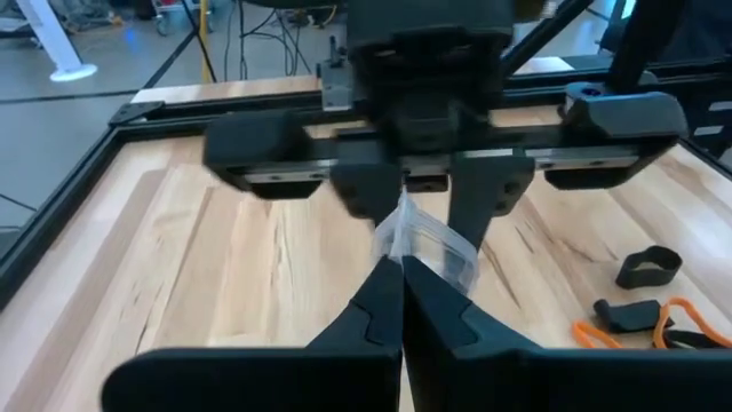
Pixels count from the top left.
### Now find how far the spot at pixel <152, 44> is from the spot at pixel <382, 276>. Report lengths in metres.
Best guess: 4.09 m.

### Now find how far the spot at pixel <31, 126> is from the spot at pixel <172, 39>. Report lengths in metres.
Best guess: 1.63 m.

### Now find how far the spot at pixel <177, 280> is from the spot at pixel <46, 109>. Report lengths in metres.
Best guess: 2.94 m.

### Compute the depth of the spot at pixel <31, 126> in camera coordinates. Report lengths in metres.
Estimated at 2.24 m.

### Tell me if the spot at pixel <382, 276> is beyond 0.051 m from the camera. Answer yes or no.
yes

### Find the depth of the spot at pixel <177, 280>. Report lengths in metres.
Close to 0.34 m.

### Which one is less deep in the scene, the spot at pixel <46, 109> or the spot at pixel <452, 111>?
That's the spot at pixel <452, 111>.

### What depth does the camera see the spot at pixel <172, 39> at? Report lengths in metres.
Depth: 3.43 m.

